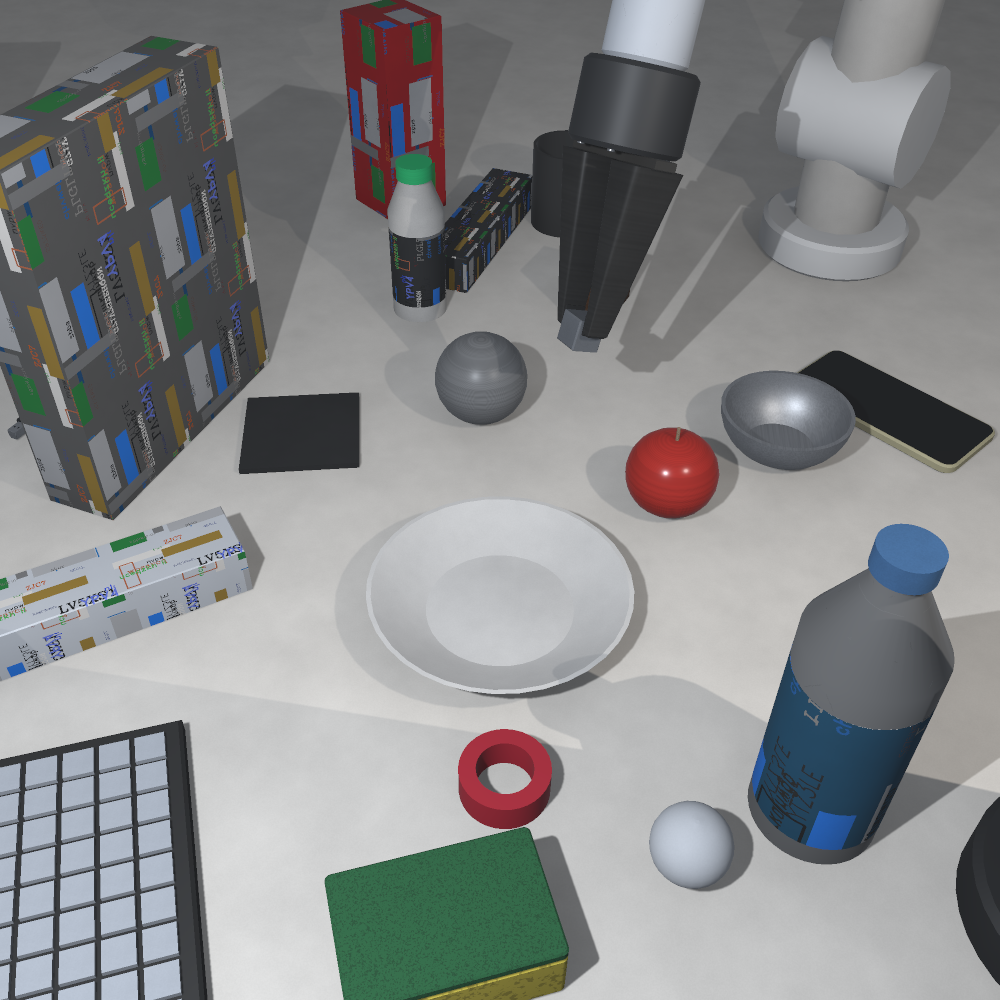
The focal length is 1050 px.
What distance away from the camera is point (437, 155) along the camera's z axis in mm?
1055

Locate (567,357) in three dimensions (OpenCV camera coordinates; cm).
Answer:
(5.8, -12.1, 89.5)

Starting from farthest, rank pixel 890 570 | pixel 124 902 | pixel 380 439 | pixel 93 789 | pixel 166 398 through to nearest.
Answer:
pixel 380 439 → pixel 166 398 → pixel 93 789 → pixel 124 902 → pixel 890 570

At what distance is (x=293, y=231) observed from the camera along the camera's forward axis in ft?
3.45

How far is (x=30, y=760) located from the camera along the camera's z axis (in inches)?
22.73

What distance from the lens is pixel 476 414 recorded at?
79.1cm

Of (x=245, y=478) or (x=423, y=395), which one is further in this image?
(x=423, y=395)

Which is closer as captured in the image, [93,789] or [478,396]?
[93,789]

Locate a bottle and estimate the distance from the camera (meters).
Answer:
[854,701], 0.465 meters

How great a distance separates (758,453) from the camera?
76.1 cm

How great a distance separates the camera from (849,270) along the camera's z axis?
98.2 centimetres

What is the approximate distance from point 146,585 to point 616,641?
0.29 metres

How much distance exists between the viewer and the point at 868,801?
0.51 meters

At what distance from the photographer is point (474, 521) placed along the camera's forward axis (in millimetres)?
719

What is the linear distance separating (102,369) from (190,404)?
109 millimetres

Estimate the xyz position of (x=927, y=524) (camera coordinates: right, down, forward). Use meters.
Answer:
(0.304, 0.017, 0.747)

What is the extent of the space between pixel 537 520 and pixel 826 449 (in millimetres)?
216

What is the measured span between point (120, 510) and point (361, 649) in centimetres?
21.9
